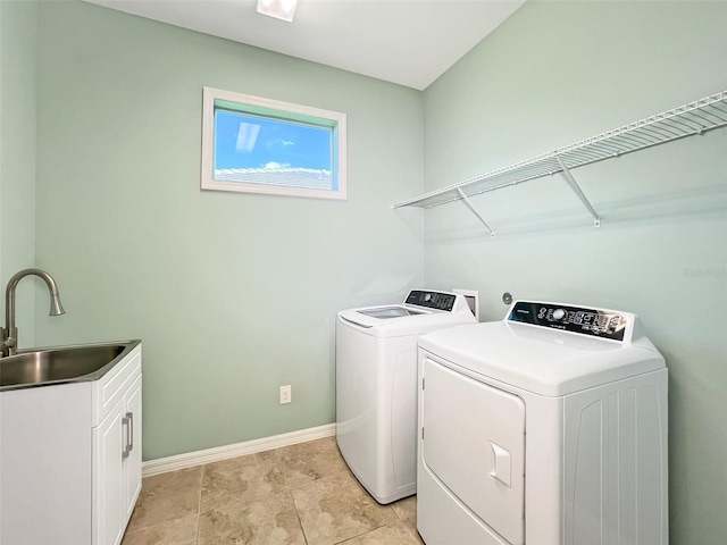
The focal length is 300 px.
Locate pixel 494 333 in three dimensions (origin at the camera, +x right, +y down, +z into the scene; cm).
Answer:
(57, 26, 132)

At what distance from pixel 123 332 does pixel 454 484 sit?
6.23 ft

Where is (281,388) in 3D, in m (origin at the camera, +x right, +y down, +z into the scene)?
(-0.57, 0.81, 2.12)

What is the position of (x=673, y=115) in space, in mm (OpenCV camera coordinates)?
(898, -457, 883)

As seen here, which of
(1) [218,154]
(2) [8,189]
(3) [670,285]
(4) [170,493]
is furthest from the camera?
(1) [218,154]

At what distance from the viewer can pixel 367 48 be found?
2084mm

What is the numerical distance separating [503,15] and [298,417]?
2888 mm

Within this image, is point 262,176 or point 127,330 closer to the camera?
point 127,330

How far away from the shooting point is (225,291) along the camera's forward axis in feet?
6.51

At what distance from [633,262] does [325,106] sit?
2.10 meters

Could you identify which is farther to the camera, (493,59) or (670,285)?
(493,59)

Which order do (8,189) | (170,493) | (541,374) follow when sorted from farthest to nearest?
(170,493) > (8,189) > (541,374)

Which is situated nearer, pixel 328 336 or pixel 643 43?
pixel 643 43

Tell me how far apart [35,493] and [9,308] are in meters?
0.80

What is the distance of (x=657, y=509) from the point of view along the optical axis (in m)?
1.05

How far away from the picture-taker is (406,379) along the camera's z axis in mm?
1603

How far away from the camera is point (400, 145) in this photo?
254 centimetres

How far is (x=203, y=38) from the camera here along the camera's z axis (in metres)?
1.95

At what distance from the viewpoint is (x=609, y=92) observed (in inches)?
52.2

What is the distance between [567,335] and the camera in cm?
124

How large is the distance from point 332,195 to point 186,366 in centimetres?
149

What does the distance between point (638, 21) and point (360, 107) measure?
164cm

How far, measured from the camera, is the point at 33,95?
1591 mm
